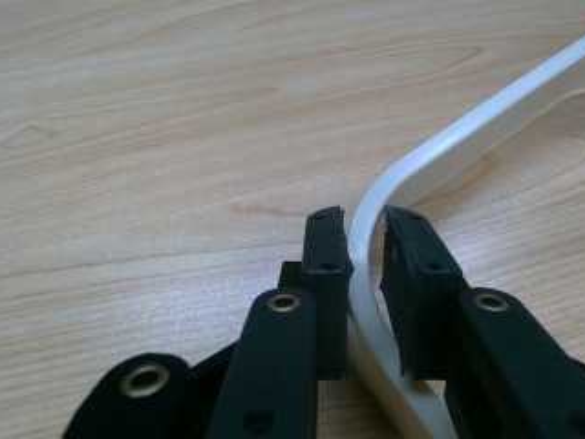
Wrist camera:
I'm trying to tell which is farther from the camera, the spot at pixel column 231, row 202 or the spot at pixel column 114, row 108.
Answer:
That would be the spot at pixel column 114, row 108.
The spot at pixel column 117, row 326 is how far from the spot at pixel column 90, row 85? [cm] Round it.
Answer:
12 cm or so.
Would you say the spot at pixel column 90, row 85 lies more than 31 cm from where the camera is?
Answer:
No
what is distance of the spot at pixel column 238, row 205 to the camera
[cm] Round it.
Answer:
I'd estimate 14 cm.
